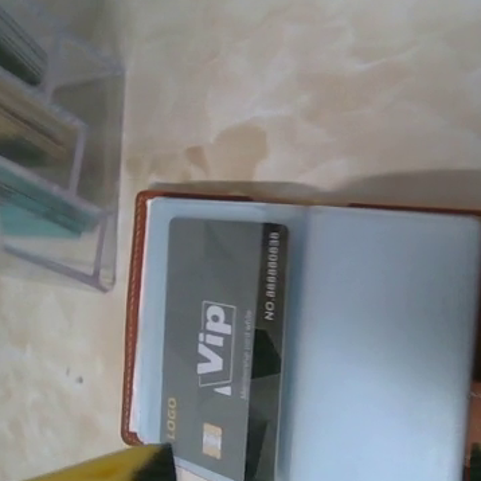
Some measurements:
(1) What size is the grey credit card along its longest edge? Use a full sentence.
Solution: The length of the grey credit card is about 8.5 centimetres.
